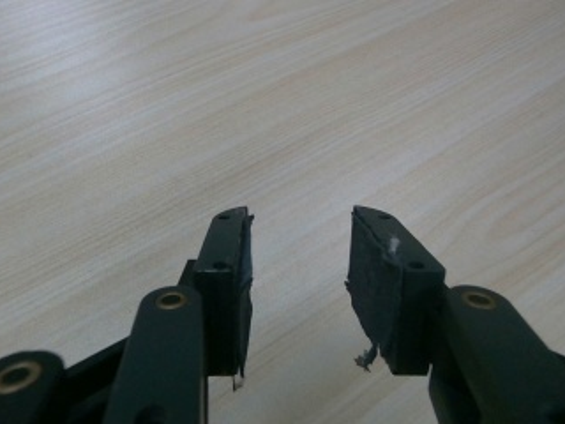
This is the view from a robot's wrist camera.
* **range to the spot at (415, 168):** 181 mm
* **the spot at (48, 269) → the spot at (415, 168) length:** 165 mm
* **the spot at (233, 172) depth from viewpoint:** 178 mm
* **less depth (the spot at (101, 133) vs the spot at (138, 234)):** The spot at (138, 234)
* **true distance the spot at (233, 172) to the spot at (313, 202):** 39 mm
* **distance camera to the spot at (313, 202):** 171 mm
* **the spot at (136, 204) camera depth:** 167 mm
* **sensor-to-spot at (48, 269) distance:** 151 mm
